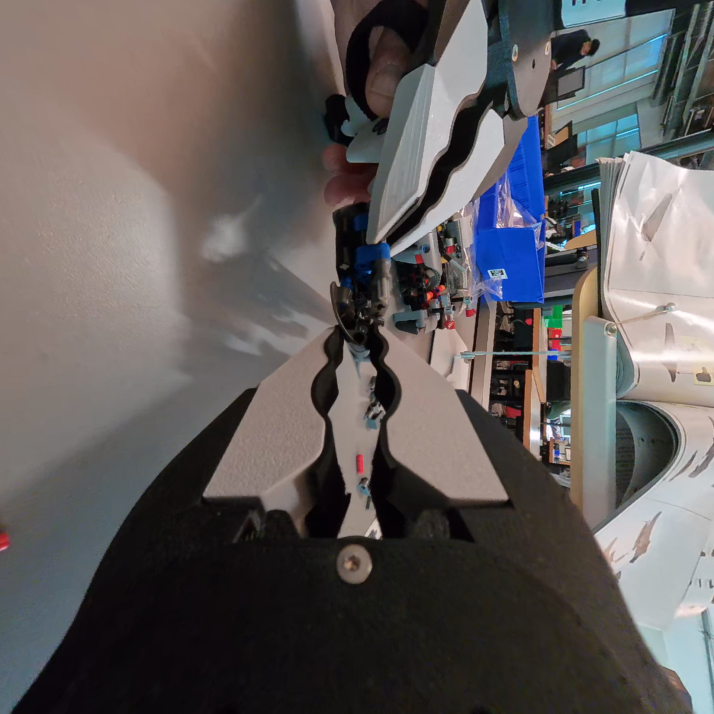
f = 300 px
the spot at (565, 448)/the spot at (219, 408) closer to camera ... spot at (219, 408)
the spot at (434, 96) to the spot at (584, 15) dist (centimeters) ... 11.3
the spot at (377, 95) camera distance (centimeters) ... 13.2
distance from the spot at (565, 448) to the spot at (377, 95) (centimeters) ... 463.3
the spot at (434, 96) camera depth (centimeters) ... 11.3
